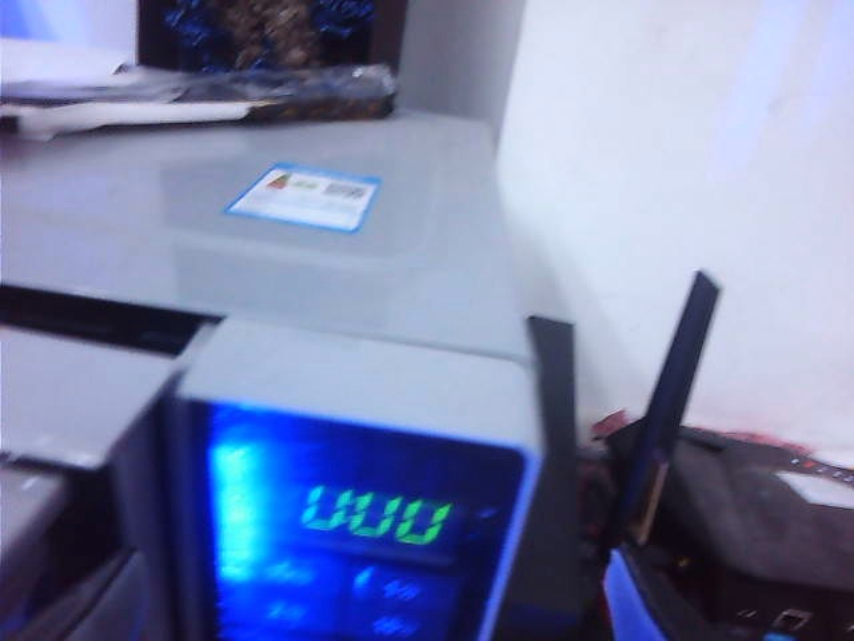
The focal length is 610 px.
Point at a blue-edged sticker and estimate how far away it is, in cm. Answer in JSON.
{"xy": [298, 194], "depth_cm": 24.4}
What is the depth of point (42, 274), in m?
0.163
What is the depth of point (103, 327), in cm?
15.7
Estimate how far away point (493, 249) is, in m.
0.224
